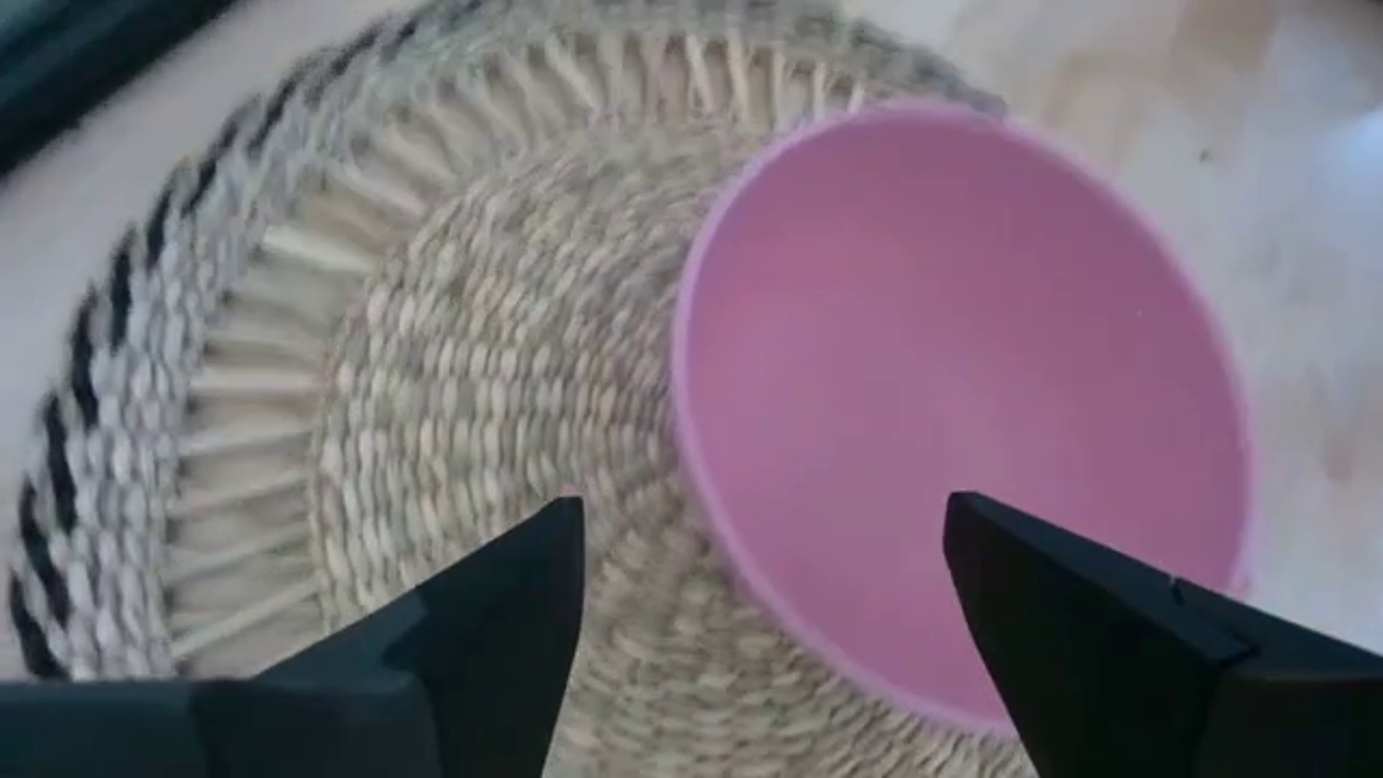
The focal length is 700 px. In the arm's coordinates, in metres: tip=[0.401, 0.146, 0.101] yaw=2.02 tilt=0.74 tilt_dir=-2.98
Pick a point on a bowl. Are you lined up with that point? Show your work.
Bowl: pixel (947, 338)
Spot straight below the gripper: (646, 579)
Offset right in the picture ≈ 0.088 m
Offset up in the picture ≈ 0.072 m
Picture right, in the arm's axes = (cos(yaw), sin(yaw)) = (cos(2.02), sin(2.02)) = (-0.434, 0.901)
Picture up, in the arm's axes = (-sin(yaw), cos(yaw)) = (-0.901, -0.434)
Move = offset right · picture right + offset up · picture up = 0.088 · (-0.434, 0.901) + 0.072 · (-0.901, -0.434) = (-0.103, 0.048) m
Target = tip + move = (0.401, 0.146) + (-0.103, 0.048) = (0.298, 0.194) m
Length of the move = √((-0.103)² + 0.048²) = 0.114 m
Lined up (within 0.02 m)? 0.114 ≥ 0.02, so no
